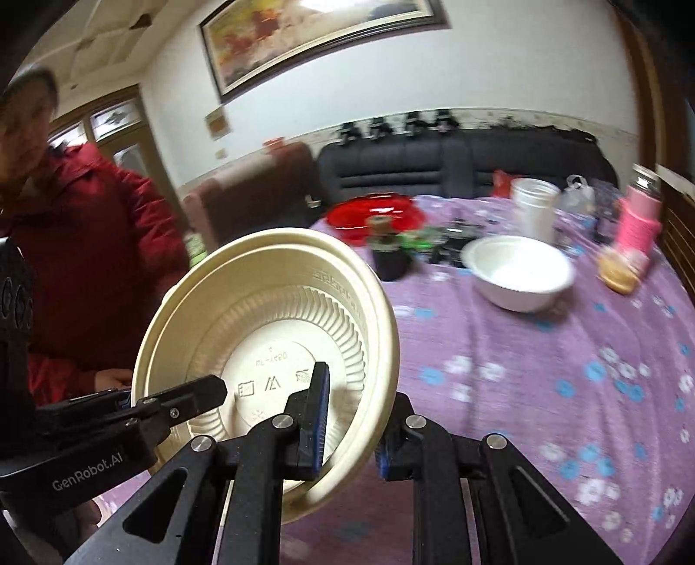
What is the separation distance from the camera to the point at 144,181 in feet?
1.353

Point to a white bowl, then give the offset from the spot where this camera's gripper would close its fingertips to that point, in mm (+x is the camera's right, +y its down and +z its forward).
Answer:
(519, 272), offset (251, -75, 190)

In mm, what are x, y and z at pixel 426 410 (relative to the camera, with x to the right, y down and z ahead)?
(78, 105, 227)

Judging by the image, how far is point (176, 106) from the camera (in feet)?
6.018

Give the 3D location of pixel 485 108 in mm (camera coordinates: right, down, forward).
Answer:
(799, -1066, 1051)

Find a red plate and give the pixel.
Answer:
(373,209)

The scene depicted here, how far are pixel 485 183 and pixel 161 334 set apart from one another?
1420 millimetres

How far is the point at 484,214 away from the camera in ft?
1.567

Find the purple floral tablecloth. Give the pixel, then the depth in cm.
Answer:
(543, 391), 19.7 cm

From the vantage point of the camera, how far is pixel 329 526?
15.9cm

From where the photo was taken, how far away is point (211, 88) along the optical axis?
159.8 cm

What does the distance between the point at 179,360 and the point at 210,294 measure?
46 mm

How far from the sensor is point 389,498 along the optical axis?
0.560 ft

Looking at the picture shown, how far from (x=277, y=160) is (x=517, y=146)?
1382 millimetres

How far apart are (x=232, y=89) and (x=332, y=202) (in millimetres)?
1430

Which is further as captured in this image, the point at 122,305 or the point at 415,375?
the point at 122,305

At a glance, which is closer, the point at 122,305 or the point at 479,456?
the point at 479,456

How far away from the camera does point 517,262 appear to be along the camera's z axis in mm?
323

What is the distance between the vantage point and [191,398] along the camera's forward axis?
0.366ft

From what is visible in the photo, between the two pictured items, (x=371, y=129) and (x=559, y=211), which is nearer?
(x=559, y=211)
